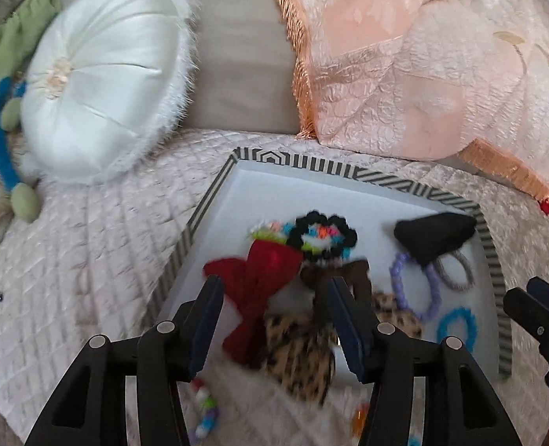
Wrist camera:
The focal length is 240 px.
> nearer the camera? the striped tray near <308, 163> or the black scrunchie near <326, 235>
the black scrunchie
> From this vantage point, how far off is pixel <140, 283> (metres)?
0.210 m
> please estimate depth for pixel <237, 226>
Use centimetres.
25.2 cm
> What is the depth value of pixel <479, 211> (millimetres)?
232 mm
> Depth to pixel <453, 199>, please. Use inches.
9.8 in
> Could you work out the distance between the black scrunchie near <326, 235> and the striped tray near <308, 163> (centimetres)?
9.7 cm
